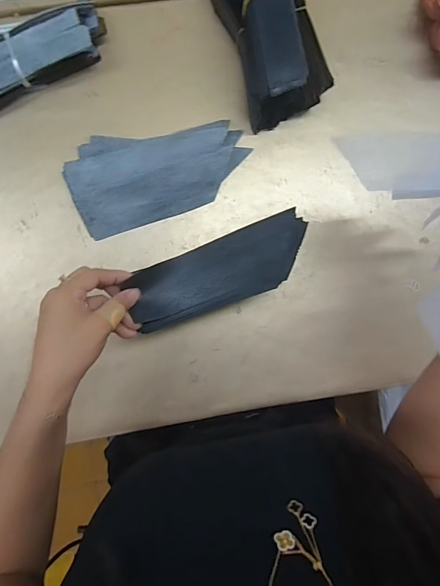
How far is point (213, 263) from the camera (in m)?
0.382
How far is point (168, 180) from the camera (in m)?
0.434
